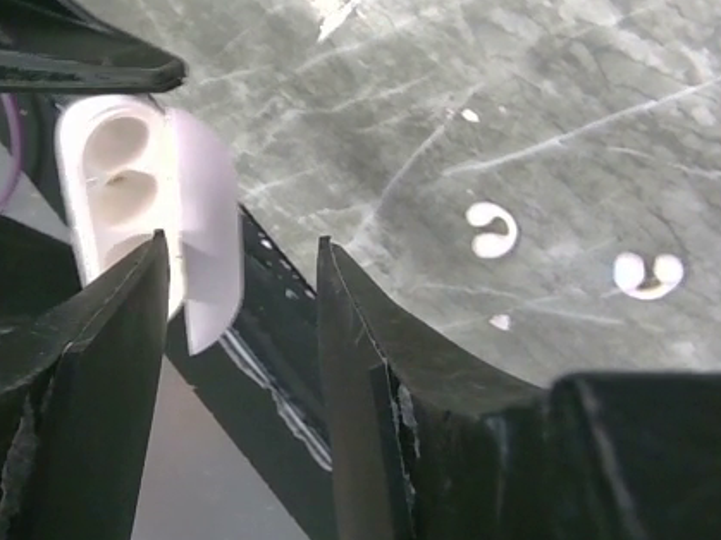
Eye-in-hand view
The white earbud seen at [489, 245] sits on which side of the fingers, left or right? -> right
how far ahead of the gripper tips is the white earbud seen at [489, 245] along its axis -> 109 mm along the approach axis.
